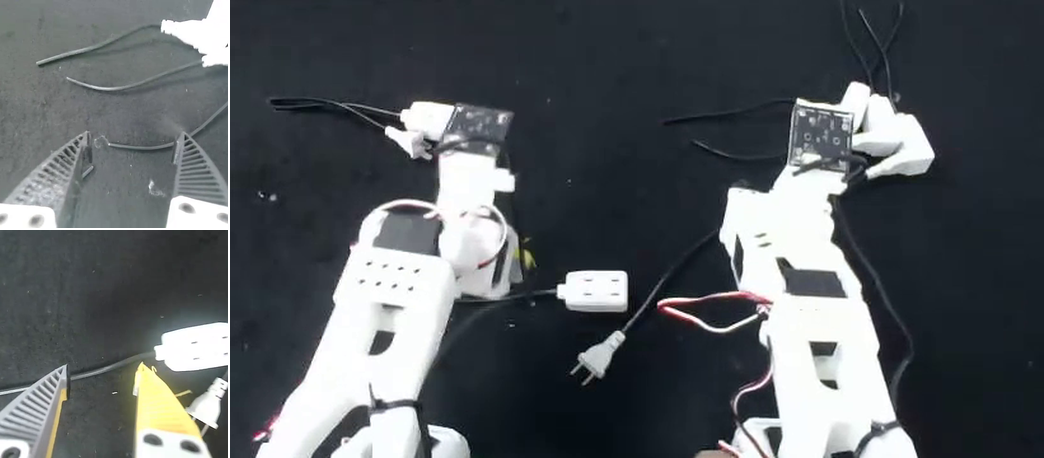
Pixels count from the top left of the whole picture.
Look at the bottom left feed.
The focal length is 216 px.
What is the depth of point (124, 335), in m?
0.170
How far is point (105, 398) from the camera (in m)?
0.177
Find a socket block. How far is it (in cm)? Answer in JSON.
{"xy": [198, 346], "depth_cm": 14.6}
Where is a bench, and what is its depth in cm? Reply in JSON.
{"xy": [16, 287], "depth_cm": 16.4}
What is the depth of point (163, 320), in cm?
16.9
